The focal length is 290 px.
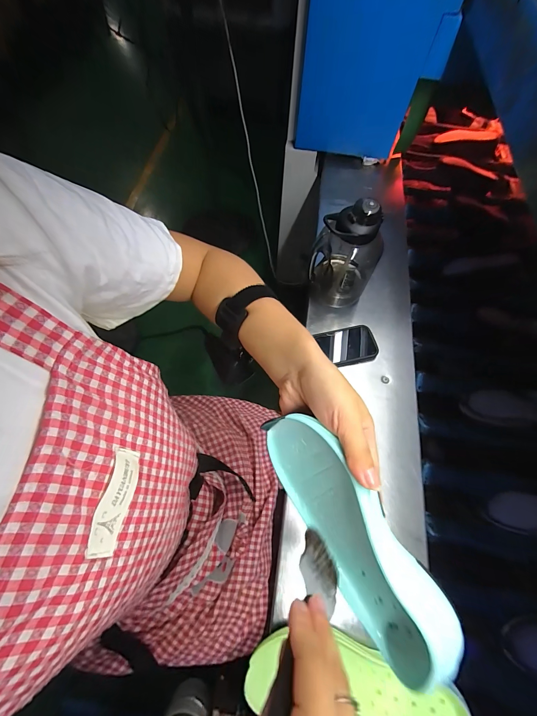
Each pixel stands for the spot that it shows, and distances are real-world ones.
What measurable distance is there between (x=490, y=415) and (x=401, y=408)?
0.19 metres

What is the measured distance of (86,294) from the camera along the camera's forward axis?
22.3 cm

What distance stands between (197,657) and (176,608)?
117 millimetres

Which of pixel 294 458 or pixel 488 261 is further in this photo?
pixel 488 261

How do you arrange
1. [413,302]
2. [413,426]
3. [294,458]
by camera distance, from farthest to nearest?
[413,302]
[413,426]
[294,458]

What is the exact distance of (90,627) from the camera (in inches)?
7.48

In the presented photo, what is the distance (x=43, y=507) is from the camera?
0.537 feet

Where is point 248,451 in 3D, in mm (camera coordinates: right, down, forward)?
(-37, 172, 540)

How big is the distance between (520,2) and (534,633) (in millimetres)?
968

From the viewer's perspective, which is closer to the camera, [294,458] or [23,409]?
[23,409]

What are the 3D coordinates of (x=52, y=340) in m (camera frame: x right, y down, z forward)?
(-0.134, -0.011, 0.182)

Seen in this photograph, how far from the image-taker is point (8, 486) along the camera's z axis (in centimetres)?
15.3

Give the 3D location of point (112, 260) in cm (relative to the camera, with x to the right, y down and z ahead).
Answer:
(-11.5, -7.2, 21.7)

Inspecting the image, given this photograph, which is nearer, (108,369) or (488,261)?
(108,369)

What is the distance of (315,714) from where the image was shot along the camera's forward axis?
0.437 feet

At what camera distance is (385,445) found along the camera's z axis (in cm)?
55.4

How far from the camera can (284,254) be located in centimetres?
136.8

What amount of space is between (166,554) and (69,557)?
12.8 centimetres

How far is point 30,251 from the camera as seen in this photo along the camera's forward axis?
0.540ft

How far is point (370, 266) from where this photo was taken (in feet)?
2.07

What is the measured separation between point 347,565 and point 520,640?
467 millimetres

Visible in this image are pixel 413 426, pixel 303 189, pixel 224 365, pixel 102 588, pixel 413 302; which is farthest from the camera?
pixel 303 189
